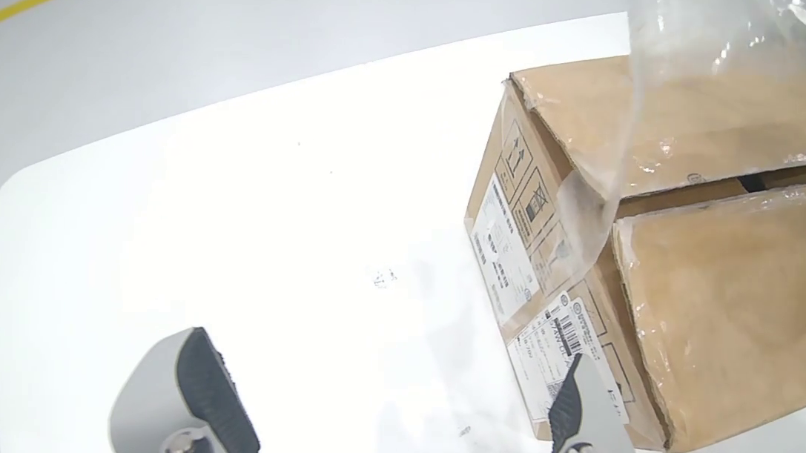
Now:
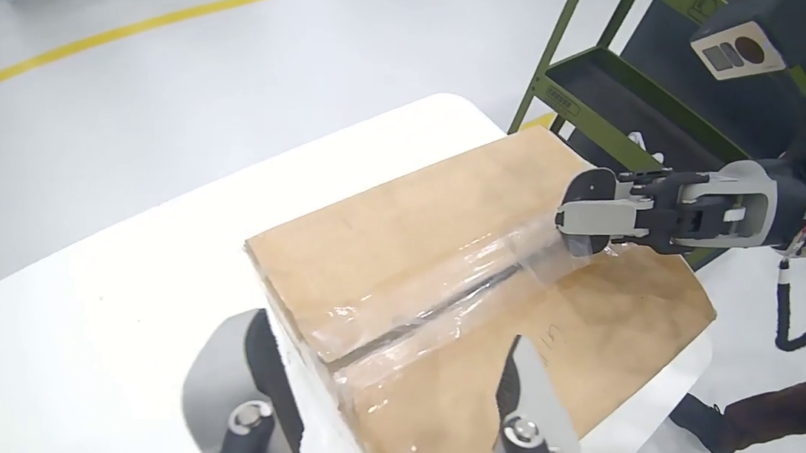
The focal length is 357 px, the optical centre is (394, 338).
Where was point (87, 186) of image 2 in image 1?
[253, 65]
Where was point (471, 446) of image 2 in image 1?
[742, 353]
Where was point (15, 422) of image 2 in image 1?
[199, 237]
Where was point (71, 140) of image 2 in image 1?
[245, 17]
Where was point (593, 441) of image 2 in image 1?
[775, 428]
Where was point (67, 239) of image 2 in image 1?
[228, 113]
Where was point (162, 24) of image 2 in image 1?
out of view
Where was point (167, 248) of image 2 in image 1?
[362, 105]
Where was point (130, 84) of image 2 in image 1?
out of view
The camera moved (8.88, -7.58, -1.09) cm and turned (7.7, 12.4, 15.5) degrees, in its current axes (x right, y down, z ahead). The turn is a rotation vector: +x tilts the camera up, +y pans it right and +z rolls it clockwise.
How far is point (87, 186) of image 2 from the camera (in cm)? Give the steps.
Same point in image 1: (253, 65)
Lens distortion: too large to triangulate
Estimated depth: about 114.5 cm
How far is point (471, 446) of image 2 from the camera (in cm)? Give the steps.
Same point in image 1: (742, 353)
Lens distortion: too large to triangulate
Estimated depth: about 21.6 cm
